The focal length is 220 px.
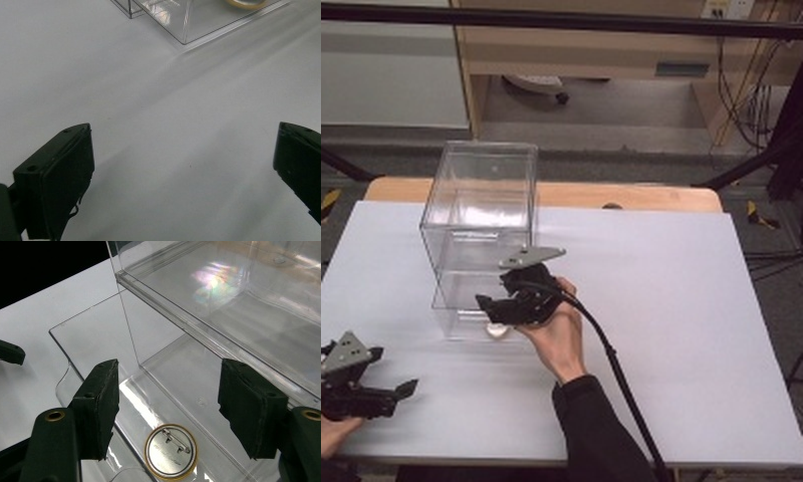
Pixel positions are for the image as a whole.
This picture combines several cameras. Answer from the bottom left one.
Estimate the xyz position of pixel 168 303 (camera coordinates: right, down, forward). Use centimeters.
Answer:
(0.5, -3.4, 12.5)

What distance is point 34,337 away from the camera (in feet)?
0.959

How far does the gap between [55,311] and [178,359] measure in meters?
0.209

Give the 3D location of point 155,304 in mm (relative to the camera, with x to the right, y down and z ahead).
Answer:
(-3, -34, 131)

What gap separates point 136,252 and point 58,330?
7.5cm

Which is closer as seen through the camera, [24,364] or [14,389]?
[14,389]

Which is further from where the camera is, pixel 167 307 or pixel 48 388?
pixel 48 388

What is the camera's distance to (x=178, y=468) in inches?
7.11

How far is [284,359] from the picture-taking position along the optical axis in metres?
0.240

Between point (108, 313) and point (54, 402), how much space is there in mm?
125

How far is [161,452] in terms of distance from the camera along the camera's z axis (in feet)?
0.620

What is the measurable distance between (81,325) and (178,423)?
12.1 cm

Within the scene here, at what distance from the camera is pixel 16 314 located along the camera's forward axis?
32.7cm

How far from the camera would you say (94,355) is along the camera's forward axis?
0.184 m

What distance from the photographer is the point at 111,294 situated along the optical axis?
1.122 feet

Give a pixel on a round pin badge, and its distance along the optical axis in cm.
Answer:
(169, 451), 18.9 cm

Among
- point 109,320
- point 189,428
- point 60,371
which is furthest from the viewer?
point 60,371

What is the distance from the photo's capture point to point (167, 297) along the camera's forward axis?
0.125 metres
